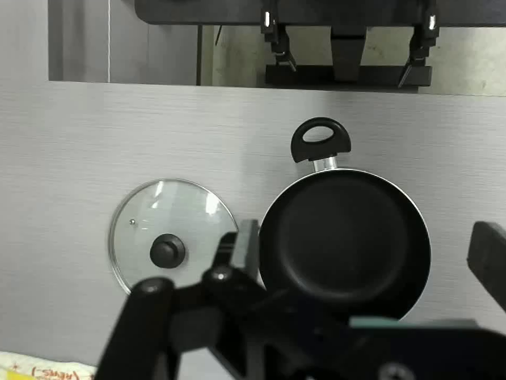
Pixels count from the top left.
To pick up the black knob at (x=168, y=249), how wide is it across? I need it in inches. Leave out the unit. 2.3
